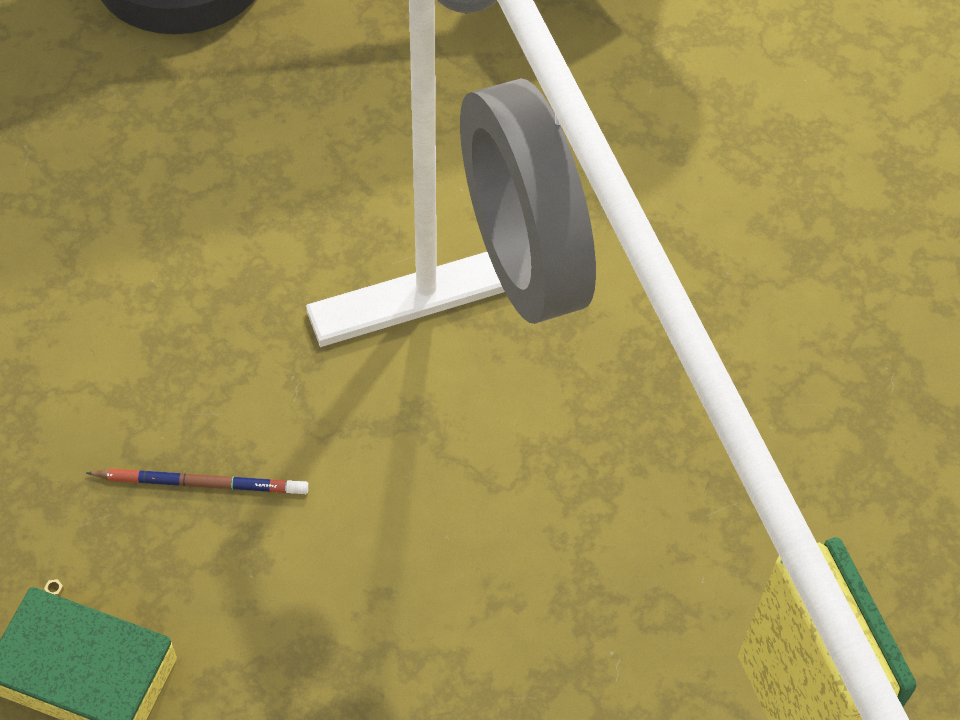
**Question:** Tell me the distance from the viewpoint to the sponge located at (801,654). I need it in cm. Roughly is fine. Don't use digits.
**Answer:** sixty-two centimetres

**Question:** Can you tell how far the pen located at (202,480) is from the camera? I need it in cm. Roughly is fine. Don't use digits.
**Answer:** one hundred five centimetres

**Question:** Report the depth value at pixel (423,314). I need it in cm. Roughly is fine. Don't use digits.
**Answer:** one hundred thirteen centimetres

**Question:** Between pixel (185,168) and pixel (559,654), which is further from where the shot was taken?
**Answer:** pixel (185,168)

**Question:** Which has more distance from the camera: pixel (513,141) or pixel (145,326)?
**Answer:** pixel (145,326)

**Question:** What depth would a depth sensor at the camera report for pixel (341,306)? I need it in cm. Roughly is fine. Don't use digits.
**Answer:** one hundred twelve centimetres

